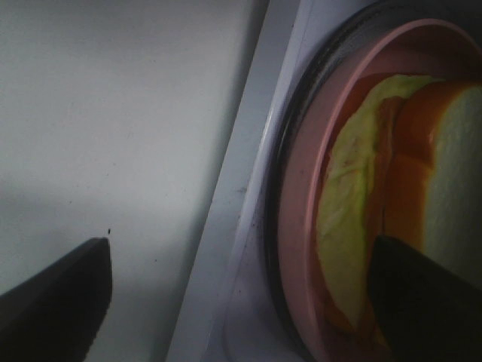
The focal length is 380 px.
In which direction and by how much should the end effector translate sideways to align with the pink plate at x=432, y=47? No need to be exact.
right 11 cm

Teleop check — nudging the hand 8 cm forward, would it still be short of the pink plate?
yes

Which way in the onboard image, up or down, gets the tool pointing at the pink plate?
up

